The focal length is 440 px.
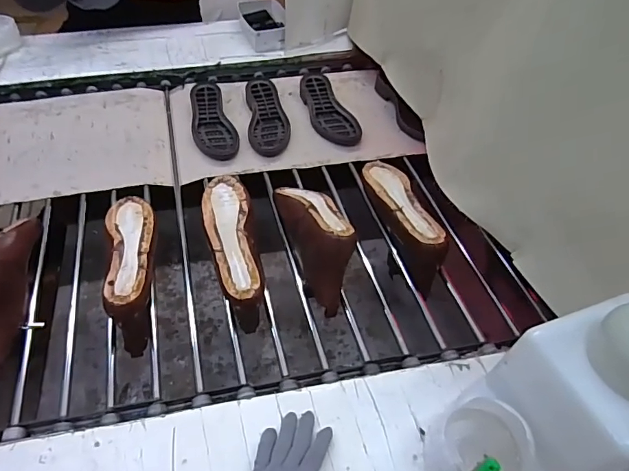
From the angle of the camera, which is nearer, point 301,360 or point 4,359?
point 4,359

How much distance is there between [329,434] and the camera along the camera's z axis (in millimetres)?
526

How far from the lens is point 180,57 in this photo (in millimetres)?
1093

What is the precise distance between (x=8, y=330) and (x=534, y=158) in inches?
29.54

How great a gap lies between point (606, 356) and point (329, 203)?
42.5 centimetres

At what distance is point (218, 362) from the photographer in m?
0.771

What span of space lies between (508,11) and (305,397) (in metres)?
0.568

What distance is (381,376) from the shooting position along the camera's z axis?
58.2 cm

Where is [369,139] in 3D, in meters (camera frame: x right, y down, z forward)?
(0.117, -0.208, 0.971)

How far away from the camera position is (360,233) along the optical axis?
91.2 centimetres

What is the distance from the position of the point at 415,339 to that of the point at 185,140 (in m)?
0.621

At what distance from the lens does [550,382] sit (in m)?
0.458

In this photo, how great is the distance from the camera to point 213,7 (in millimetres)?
1879

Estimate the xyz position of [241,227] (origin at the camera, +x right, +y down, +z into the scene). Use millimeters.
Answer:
(-117, -12, 694)

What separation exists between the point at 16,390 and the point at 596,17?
32.81 inches

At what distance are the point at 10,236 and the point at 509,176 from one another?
2.434ft

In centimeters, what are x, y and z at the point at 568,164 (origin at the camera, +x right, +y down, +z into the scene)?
(29.7, -8.4, 54.7)

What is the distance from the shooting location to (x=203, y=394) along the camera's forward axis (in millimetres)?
577

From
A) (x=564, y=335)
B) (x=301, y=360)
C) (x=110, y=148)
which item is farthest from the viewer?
(x=110, y=148)

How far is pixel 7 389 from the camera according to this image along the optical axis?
0.566 metres

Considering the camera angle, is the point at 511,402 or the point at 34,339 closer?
the point at 511,402

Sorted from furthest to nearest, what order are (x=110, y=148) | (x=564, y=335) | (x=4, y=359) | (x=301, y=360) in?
(x=110, y=148), (x=301, y=360), (x=4, y=359), (x=564, y=335)

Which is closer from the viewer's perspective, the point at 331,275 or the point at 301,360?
the point at 331,275
